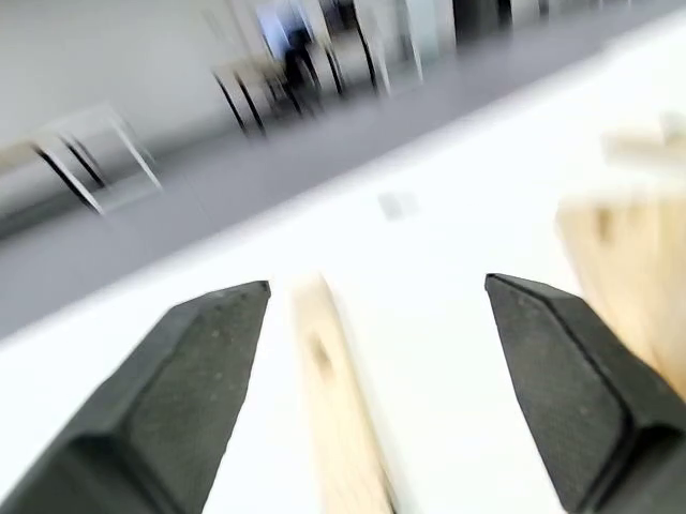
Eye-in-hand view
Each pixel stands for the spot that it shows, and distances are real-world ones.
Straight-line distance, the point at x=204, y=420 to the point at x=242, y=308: 3 cm.
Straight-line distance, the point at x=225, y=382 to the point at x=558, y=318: 7 cm.
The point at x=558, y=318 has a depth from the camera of 6 cm.
